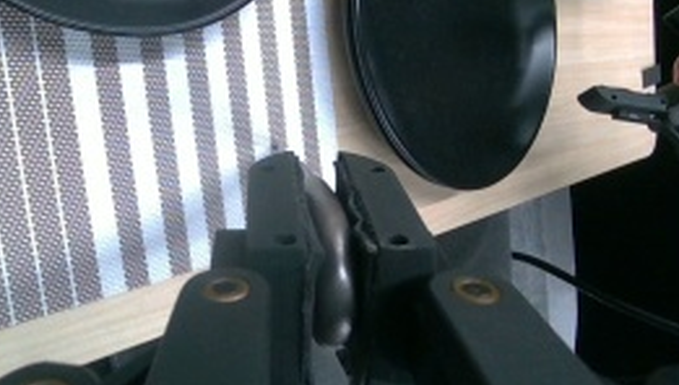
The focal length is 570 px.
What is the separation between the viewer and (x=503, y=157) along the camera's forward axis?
0.40 meters

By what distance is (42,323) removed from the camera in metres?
0.22

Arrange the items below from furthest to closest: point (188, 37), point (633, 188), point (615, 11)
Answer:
point (633, 188), point (615, 11), point (188, 37)

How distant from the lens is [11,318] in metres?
0.21

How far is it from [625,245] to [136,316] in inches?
65.01

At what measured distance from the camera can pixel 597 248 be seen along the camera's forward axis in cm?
172.2

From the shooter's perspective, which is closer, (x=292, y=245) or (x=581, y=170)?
(x=292, y=245)

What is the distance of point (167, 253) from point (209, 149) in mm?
54

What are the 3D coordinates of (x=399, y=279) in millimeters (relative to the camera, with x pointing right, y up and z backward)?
(8, -12, -83)

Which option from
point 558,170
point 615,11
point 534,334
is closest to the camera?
point 534,334

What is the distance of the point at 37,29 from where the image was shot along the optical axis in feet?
0.69

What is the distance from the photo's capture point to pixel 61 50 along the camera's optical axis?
0.715 ft

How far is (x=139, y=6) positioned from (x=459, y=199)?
0.28 metres

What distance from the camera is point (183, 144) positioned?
26.2 centimetres

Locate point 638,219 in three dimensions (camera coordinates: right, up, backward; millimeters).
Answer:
(787, -70, -1627)

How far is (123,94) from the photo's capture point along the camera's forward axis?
0.24 m

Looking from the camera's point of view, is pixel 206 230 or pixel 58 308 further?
pixel 206 230

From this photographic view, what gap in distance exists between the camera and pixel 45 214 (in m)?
0.22

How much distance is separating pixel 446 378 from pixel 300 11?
0.27m

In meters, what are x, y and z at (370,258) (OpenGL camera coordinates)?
(0.004, -0.009, -0.083)

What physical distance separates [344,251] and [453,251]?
46.3cm
